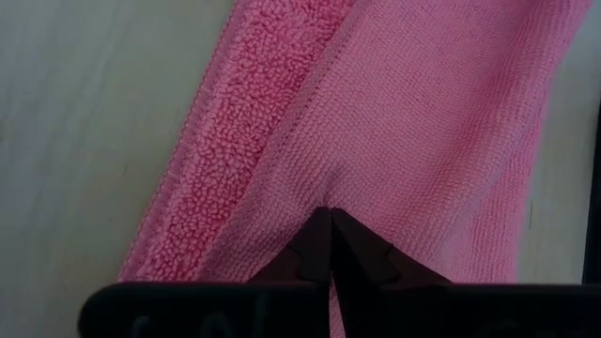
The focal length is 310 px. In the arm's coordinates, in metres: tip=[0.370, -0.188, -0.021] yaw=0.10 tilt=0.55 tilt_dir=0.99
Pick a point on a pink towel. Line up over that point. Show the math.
Pink towel: pixel (382, 104)
Where the gripper would land: (330, 224)
Error right in the picture ≈ 0.023 m
Error up in the picture ≈ 0.046 m
Picture right, in the arm's axes = (cos(yaw), sin(yaw)) = (cos(0.10), sin(0.10)) = (0.995, 0.100)
Picture up, in the arm's axes = (-sin(yaw), cos(yaw)) = (-0.100, 0.995)
Move = error right × picture right + error up × picture up = 0.023 × (0.995, 0.100) + 0.046 × (-0.100, 0.995) = (0.018, 0.048) m
Goal = tip + move = (0.370, -0.188) + (0.018, 0.048) = (0.388, -0.140) m
Length of the move = √(0.018² + 0.048²) = 0.051 m
Lined up before moving (within 0.02 m)? 0.051 ≥ 0.02, so no
